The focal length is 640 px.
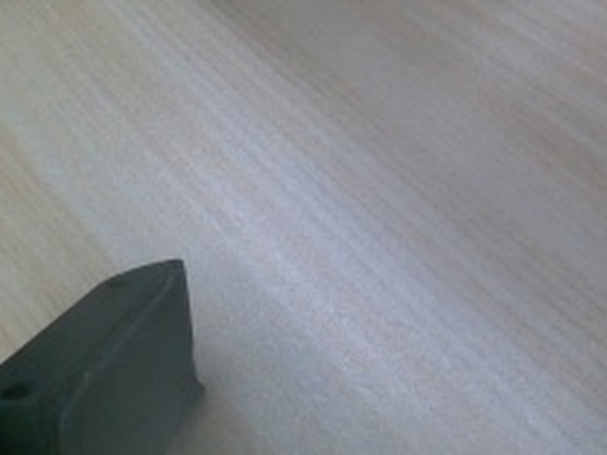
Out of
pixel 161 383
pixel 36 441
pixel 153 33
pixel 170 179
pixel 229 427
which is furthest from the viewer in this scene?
pixel 153 33

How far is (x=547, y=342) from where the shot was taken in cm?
9.6

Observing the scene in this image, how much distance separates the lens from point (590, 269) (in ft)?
0.33

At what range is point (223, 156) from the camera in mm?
125

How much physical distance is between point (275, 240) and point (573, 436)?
58 mm

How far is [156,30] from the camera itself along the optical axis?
145mm

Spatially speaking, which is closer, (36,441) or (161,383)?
(36,441)

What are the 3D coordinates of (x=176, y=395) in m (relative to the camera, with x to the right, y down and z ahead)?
(-0.016, 0.022, 0.085)

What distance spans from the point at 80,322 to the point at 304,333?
0.04 meters

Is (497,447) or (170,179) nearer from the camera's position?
(497,447)

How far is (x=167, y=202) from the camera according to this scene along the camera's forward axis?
4.76 inches

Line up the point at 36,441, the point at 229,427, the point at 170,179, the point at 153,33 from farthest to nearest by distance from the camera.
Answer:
the point at 153,33 → the point at 170,179 → the point at 229,427 → the point at 36,441

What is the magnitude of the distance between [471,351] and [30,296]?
0.244 feet

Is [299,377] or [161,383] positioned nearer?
[161,383]

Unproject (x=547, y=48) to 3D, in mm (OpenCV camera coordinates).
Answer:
(50, -37, 127)

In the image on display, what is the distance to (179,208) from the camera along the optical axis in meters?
0.12

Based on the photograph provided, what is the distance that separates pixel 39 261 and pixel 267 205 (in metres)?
0.04

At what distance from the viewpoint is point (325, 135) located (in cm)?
12.4

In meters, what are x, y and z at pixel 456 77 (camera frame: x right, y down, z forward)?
(0.031, -0.030, 0.127)

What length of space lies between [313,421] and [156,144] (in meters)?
0.06

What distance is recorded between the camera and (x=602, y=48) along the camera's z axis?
125mm

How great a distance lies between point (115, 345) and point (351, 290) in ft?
0.16

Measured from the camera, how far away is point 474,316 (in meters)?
0.10
